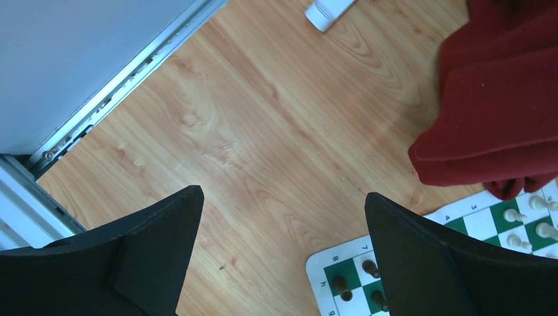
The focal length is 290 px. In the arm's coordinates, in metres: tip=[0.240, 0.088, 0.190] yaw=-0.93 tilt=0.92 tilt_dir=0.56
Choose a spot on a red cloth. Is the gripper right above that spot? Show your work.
Red cloth: at (499, 99)
Spot straight below the gripper: (269, 183)
Error right in the image ≈ 0.125 m
Error up in the image ≈ 0.057 m
Image right, in the arm's axes = (cos(yaw), sin(yaw)) = (cos(-0.93), sin(-0.93)) = (0.598, -0.802)
Image up, in the arm's axes = (-sin(yaw), cos(yaw)) = (0.802, 0.598)
Move = error right * image right + error up * image up = 0.125 * (0.598, -0.802) + 0.057 * (0.802, 0.598) = (0.120, -0.066) m
Target = tip + move = (0.240, 0.088) + (0.120, -0.066) = (0.360, 0.022) m
Length of the move = sqrt(0.120^2 + (-0.066)^2) = 0.137 m
Lined up (within 0.02 m)? 0.137 >= 0.02, so no
